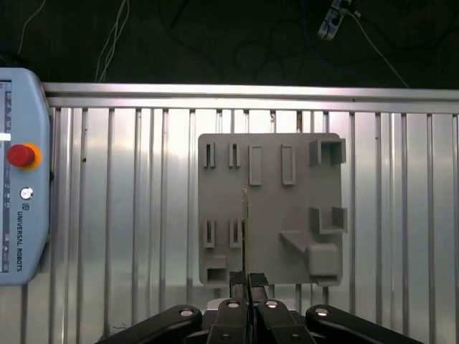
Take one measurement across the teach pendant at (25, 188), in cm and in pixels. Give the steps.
Physical span ≈ 29.1 cm
Endpoints: (25, 69), (25, 283)
Span in the image = 283 - 69 = 214 px
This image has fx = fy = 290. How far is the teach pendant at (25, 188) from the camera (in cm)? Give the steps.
Distance = focal length * physical span / span in the image = 290 * 29.1 / 214 = 39.4 cm
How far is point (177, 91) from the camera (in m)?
0.42
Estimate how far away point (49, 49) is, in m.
1.26
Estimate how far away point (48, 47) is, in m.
1.26
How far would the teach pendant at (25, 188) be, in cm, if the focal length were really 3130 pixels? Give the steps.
Distance = focal length * physical span / span in the image = 3130 * 29.1 / 214 = 425.6 cm
